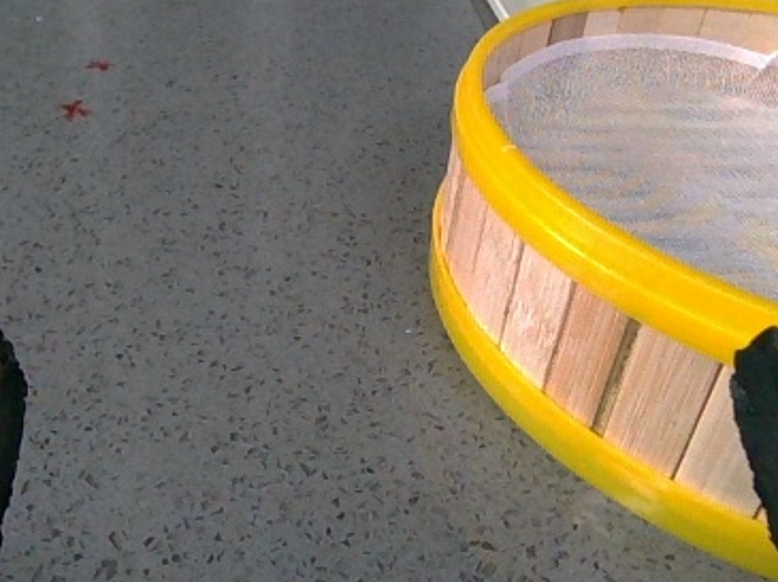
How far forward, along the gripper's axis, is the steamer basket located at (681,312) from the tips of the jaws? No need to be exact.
0.06 meters
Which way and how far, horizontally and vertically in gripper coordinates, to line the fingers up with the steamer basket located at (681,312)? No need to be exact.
right 0.07 meters and down 0.04 meters
